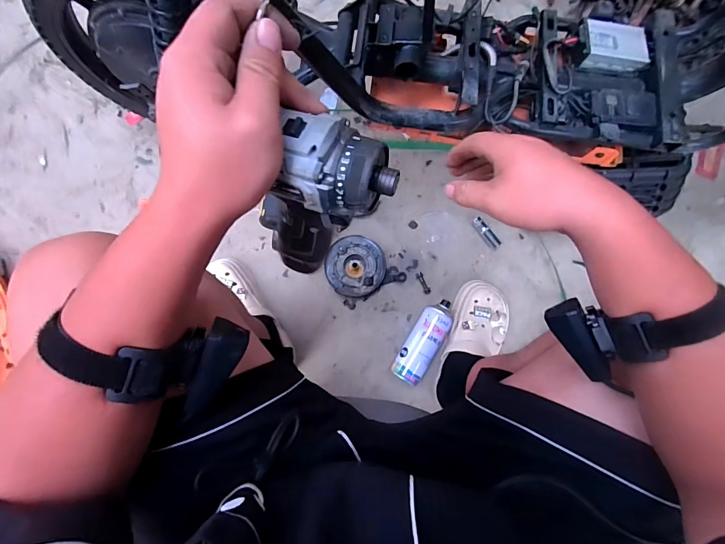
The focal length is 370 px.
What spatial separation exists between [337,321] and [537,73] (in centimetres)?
58.7

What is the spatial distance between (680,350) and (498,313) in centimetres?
51.7

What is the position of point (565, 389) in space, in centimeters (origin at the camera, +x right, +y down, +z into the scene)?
(20.6, 11.9, 37.6)

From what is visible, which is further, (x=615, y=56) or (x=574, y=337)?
(x=615, y=56)

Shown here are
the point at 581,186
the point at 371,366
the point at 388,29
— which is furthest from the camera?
the point at 371,366

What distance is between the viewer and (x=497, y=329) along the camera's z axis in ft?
2.49

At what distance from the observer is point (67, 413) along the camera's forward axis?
220mm

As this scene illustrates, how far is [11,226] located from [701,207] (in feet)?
5.33

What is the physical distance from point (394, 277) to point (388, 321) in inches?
3.88

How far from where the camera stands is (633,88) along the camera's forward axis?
23.35 inches

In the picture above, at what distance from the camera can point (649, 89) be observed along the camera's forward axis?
57.8 centimetres

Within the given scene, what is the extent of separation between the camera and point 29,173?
0.86m

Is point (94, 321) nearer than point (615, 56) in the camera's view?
Yes

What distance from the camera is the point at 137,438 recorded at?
264mm

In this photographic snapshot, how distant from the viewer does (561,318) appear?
1.054 feet

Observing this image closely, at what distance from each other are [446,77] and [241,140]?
1.657 ft

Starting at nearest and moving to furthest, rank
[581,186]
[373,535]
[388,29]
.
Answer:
[373,535], [581,186], [388,29]

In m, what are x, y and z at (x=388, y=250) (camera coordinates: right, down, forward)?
(0.059, -0.049, 0.842)

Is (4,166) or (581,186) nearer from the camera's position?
(581,186)

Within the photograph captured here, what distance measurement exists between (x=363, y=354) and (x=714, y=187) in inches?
36.80

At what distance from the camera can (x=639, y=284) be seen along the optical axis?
10.37 inches

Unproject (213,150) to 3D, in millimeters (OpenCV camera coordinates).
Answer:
(-80, -65, 199)

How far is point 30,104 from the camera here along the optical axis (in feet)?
2.92
